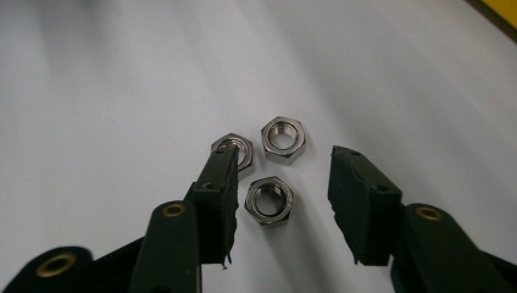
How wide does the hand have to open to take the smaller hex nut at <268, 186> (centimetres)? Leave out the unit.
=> 2.4
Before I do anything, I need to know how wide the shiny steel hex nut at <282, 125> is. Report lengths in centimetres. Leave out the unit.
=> 2.1
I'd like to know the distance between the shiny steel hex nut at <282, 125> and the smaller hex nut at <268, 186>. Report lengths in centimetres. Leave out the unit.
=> 3.2
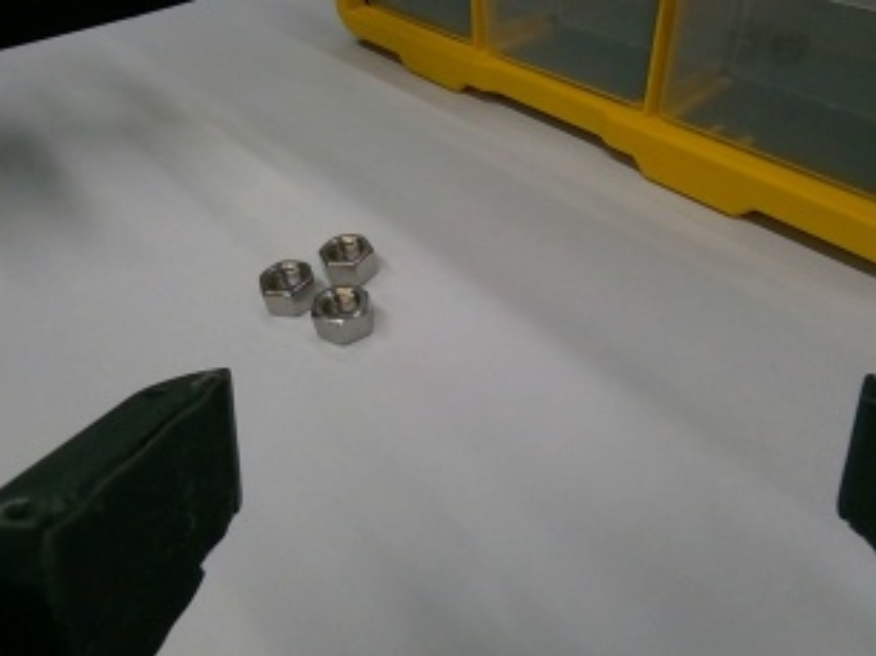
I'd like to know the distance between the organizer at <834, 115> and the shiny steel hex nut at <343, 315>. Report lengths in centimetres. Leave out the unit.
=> 20.6
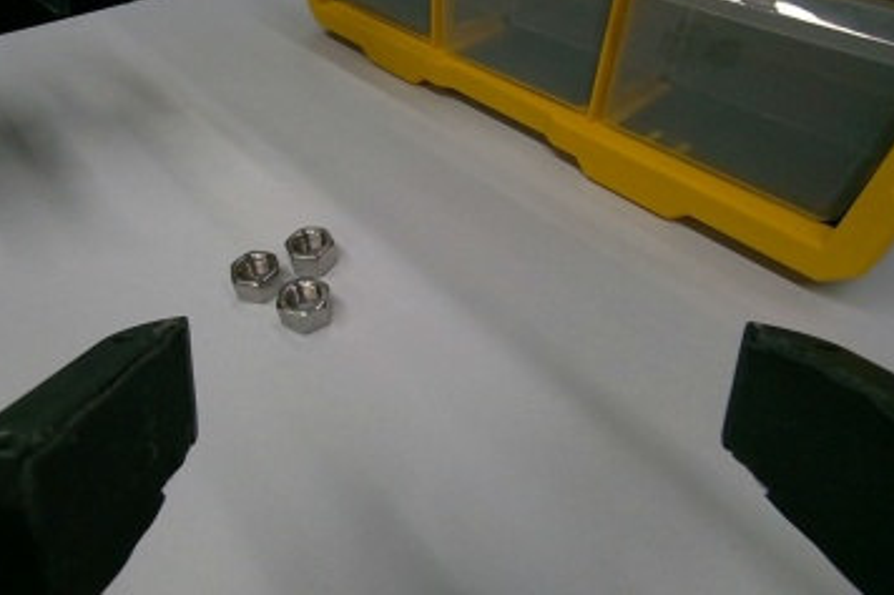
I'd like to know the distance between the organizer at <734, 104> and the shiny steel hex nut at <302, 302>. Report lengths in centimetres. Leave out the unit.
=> 20.2
